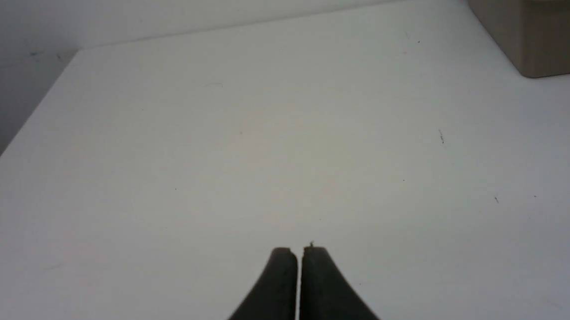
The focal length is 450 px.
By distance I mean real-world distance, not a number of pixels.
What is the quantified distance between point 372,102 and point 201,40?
0.25 metres

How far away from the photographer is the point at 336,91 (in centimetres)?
42.8

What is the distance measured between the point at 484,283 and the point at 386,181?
0.10 m

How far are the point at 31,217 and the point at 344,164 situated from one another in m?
0.25

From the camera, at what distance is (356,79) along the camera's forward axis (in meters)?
0.44

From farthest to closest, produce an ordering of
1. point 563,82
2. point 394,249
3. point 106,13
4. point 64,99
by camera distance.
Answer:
point 106,13 → point 64,99 → point 563,82 → point 394,249

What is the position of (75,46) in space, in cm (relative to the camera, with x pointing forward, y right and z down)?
(58.4, -26.7, -14.5)

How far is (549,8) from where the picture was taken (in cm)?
33.6

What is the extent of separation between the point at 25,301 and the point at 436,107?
0.34 meters

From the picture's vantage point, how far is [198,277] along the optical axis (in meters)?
0.29

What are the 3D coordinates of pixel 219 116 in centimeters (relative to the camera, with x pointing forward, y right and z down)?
(42.6, -6.2, -4.1)

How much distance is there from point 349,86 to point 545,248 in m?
0.23

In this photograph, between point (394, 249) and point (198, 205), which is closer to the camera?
point (394, 249)

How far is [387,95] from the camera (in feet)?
1.35

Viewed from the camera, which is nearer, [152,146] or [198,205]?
[198,205]

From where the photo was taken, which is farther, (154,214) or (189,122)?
(189,122)

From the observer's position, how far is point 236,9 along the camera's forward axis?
55.6 centimetres

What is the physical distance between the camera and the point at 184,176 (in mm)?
369

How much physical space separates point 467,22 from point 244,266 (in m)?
0.37

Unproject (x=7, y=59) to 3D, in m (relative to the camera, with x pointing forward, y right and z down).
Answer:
(0.594, -0.360, -0.131)

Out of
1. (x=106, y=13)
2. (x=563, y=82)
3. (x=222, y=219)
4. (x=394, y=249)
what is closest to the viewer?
(x=394, y=249)

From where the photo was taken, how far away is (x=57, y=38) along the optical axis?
1.890 feet

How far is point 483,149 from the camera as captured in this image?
0.34 m
